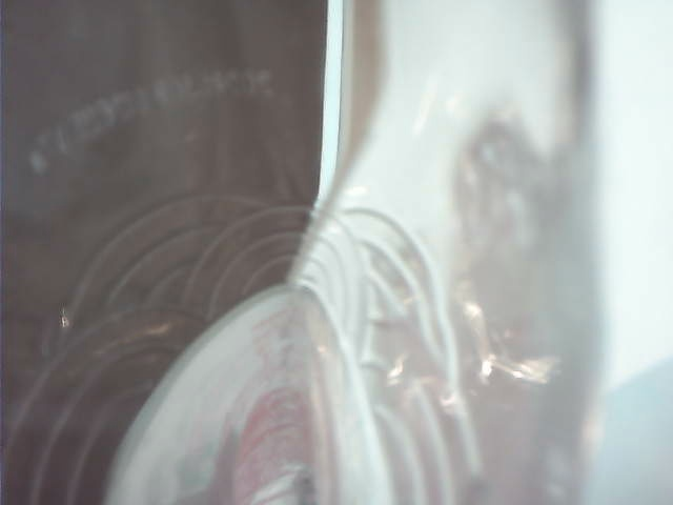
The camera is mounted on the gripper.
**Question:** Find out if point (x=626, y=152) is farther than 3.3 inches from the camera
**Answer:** yes

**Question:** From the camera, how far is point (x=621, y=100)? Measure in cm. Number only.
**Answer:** 17.7

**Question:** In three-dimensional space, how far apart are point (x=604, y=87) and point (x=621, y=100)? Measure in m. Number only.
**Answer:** 0.012

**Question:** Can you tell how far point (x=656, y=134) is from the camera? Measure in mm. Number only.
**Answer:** 162

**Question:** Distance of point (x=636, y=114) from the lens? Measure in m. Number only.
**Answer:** 0.170

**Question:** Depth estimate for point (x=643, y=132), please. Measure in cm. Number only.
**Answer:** 16.7

